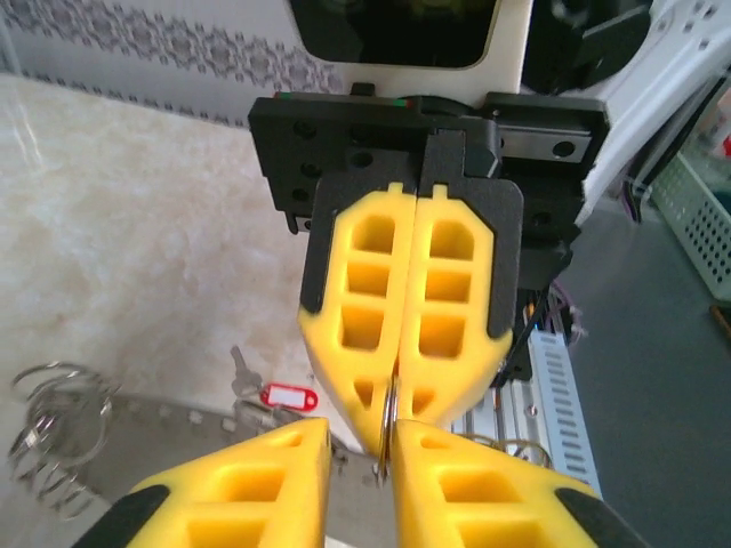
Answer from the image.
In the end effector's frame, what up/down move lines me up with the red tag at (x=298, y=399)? 188 millimetres down
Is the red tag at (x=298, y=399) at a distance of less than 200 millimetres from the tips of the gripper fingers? Nope
